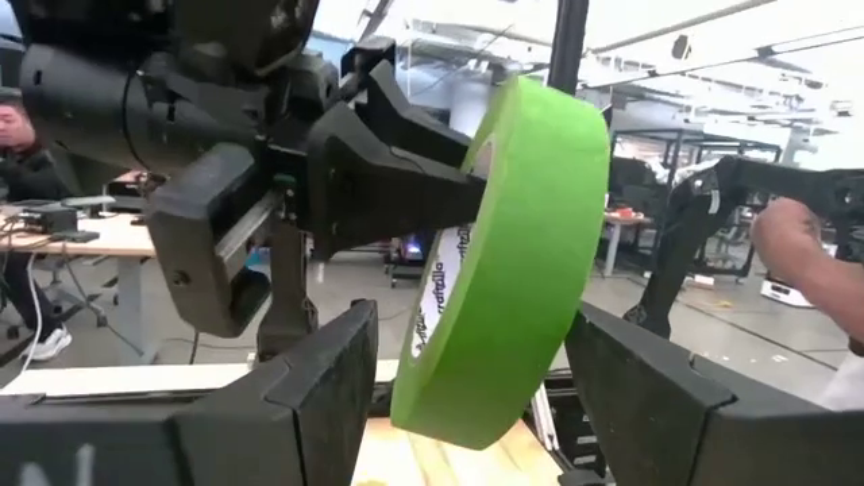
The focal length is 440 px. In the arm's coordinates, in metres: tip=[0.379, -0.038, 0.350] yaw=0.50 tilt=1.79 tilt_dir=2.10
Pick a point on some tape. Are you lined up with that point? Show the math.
Tape: at (520, 257)
Spot straight below the gripper: (476, 323)
Error right in the image ~ 0.006 m
Error up in the image ~ -0.015 m (measured in the arm's xy plane; from this camera angle, the point appears above the landing spot)
Image right, in the arm's axes = (cos(yaw), sin(yaw)) = (cos(0.50), sin(0.50)) = (0.878, 0.479)
Image up, in the arm's axes = (-sin(yaw), cos(yaw)) = (-0.479, 0.878)
Move = error right * image right + error up * image up = 0.006 * (0.878, 0.479) + (-0.015) * (-0.479, 0.878) = (0.012, -0.010) m
Target = tip + move = (0.379, -0.038) + (0.012, -0.010) = (0.391, -0.048) m
Distance to move = sqrt(0.012**2 + (-0.010)**2) = 0.016 m
Lined up (within 0.02 m)? 0.016 < 0.02, so yes
